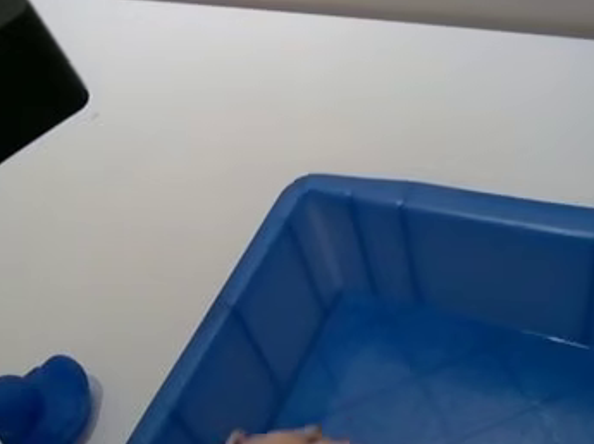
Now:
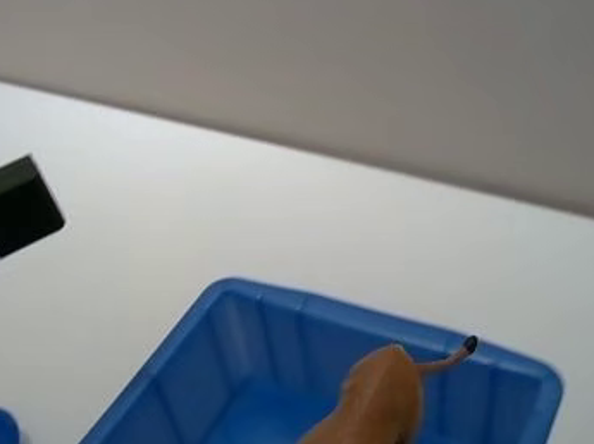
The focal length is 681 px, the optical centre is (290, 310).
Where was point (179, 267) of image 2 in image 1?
[242, 173]
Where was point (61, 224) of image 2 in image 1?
[82, 99]
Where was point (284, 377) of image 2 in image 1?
[384, 289]
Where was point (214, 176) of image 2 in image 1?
[268, 64]
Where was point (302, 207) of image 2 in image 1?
[376, 86]
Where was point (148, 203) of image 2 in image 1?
[198, 105]
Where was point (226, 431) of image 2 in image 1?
[322, 358]
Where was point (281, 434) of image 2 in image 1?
[388, 356]
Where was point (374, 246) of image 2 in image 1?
[469, 122]
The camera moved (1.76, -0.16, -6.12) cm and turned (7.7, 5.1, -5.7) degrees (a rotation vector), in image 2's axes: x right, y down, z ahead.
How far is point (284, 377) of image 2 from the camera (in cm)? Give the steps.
In image 1: (384, 289)
Lens distortion: small
Corrected for the turn = (384, 289) rotated by (-7.7, -5.1, 5.7) degrees = (320, 387)
Shift in x = 320 − 284 = 36 px
Pixels from centre = 320 − 290 = 30 px
Depth = (focal length × move right − pixels from centre × move ahead) ÷ shift = (681 × 1.76 − 30 × (-6.12)) ÷ 36 = (1198.56 − (-183.6)) ÷ 36 = 1382.16 ÷ 36 = 38.4 cm
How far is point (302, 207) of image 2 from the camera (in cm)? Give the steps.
In image 1: (376, 86)
Lens distortion: small
Corrected for the turn = (376, 86) rotated by (-7.7, -5.1, 5.7) degrees = (330, 191)
Shift in x = 330 − 302 = 28 px
Pixels from centre = 330 − 290 = 40 px
Depth = (focal length × move right − pixels from centre × move ahead) ÷ shift = (681 × 1.76 − 40 × (-6.12)) ÷ 28 = (1198.56 − (-244.8)) ÷ 28 = 1443.36 ÷ 28 = 51.5 cm
